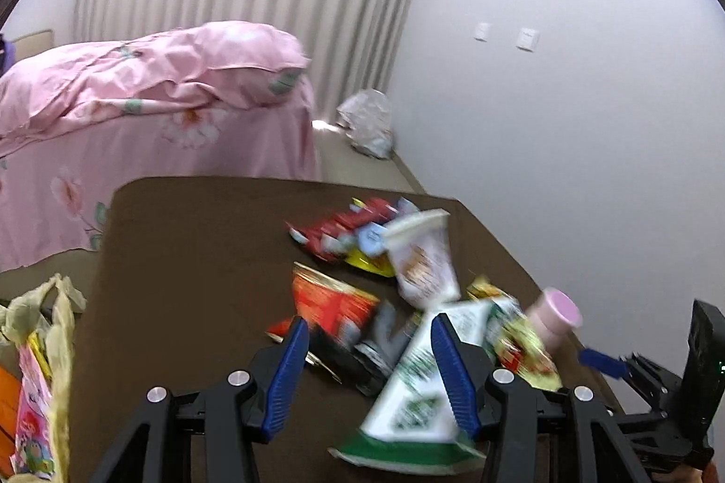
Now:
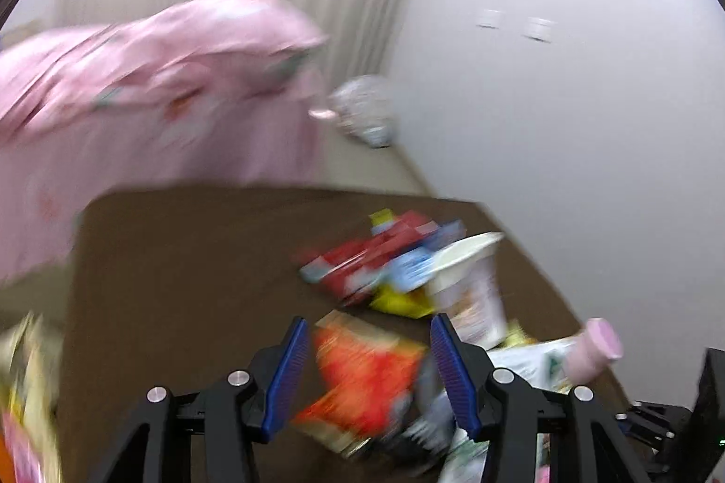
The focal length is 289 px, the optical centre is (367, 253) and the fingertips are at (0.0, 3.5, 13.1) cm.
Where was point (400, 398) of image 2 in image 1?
[354, 326]
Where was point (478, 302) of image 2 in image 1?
[428, 262]
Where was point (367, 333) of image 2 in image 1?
[334, 282]
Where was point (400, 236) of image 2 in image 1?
[368, 214]
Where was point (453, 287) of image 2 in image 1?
[404, 249]
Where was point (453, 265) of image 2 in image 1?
[402, 231]
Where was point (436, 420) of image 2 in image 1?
[387, 349]
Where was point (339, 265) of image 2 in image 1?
[318, 234]
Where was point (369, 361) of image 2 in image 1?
[330, 298]
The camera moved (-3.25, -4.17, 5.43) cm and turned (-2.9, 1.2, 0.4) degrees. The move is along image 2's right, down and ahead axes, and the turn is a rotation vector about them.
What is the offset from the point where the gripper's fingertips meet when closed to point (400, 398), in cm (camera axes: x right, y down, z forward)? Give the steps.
Same point in image 1: (354, 326)
Lens distortion: too large to triangulate
Depth ≈ 14.8 cm
Right of the camera ≈ 1.9 cm
Down from the camera ≈ 8.2 cm
From the fingertips = (right, down, depth) - fingertips = (1.9, 8.2, 14.8) - (0.0, 3.5, 13.1) = (1.9, 4.7, 1.7) cm
Between the fingers? no
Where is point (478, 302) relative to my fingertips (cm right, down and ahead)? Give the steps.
Same point in image 1: (428, 262)
Lens distortion: too large to triangulate
Depth ≈ 19.5 cm
Right of the camera ≈ 8.0 cm
Down from the camera ≈ 3.5 cm
From the fingertips = (right, down, depth) - fingertips = (8.0, 3.5, 19.5) - (0.0, 3.5, 13.1) = (8.0, 0.0, 6.4) cm
Between the fingers? no
